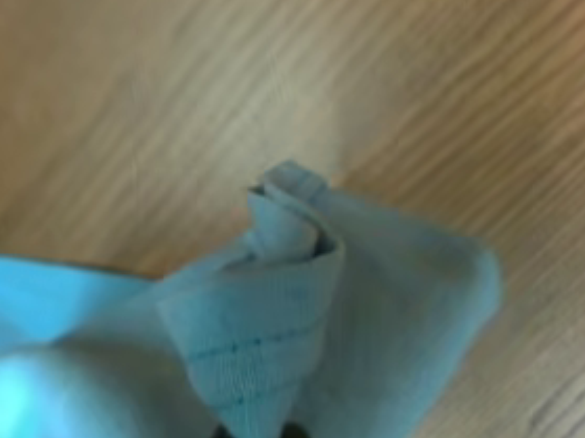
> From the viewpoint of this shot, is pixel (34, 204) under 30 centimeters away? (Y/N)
N
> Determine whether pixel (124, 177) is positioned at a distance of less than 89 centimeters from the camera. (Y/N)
Y
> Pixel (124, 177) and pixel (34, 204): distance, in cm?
5.5 centimeters
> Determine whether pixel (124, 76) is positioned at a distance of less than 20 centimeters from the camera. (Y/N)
N
